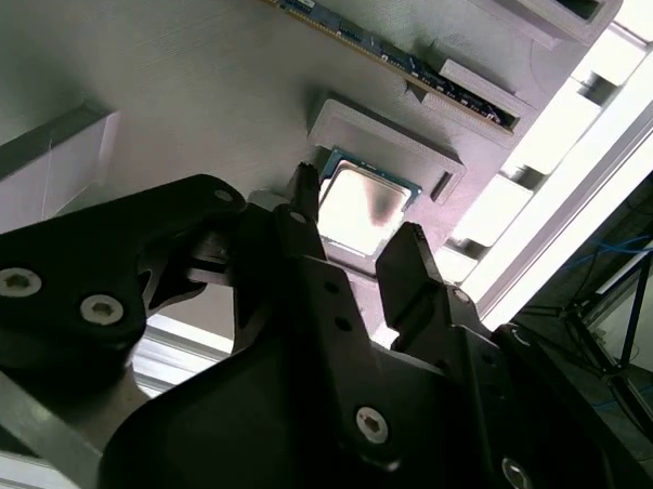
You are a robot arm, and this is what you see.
Let me know the depth of the spot at (14, 235).
A) 0.032 metres B) 0.048 metres C) 0.073 metres
C)
How far from the spot at (408, 121) is the spot at (321, 332)?
A) 0.312 metres B) 0.064 metres C) 0.108 metres D) 0.184 metres
C)
How far off is the spot at (225, 170) from the spot at (383, 81)?
A) 0.070 metres B) 0.154 metres C) 0.047 metres D) 0.104 metres
A)
Which one is farther, camera-wise: the spot at (321, 332) or the spot at (383, 81)?
A) the spot at (321, 332) B) the spot at (383, 81)
B)
Find the distance between the spot at (368, 86) and the camera.
A) 0.105 metres B) 0.154 metres
B)
Estimate the distance between the camera and the spot at (311, 86).
A) 0.331 metres B) 0.154 metres
B)
